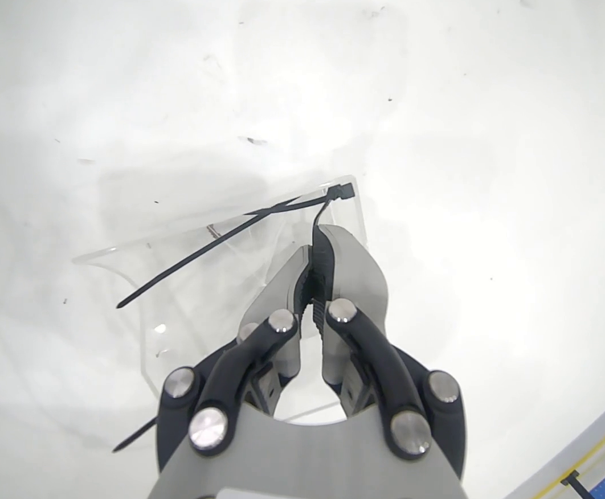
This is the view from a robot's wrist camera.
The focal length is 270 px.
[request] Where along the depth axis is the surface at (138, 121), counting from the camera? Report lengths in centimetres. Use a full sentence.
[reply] In this image, the depth of the surface at (138, 121) is roughly 10.8 centimetres.
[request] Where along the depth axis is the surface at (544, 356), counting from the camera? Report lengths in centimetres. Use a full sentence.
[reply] In this image, the depth of the surface at (544, 356) is roughly 19.4 centimetres.
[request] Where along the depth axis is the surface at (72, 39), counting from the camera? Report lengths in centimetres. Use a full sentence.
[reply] In this image, the depth of the surface at (72, 39) is roughly 9.4 centimetres.
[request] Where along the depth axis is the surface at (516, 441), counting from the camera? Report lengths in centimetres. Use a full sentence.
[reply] In this image, the depth of the surface at (516, 441) is roughly 22.6 centimetres.
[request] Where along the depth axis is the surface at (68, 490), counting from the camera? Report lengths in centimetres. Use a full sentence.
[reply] In this image, the depth of the surface at (68, 490) is roughly 18.2 centimetres.
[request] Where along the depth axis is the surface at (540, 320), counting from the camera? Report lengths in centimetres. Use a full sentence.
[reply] In this image, the depth of the surface at (540, 320) is roughly 18.1 centimetres.
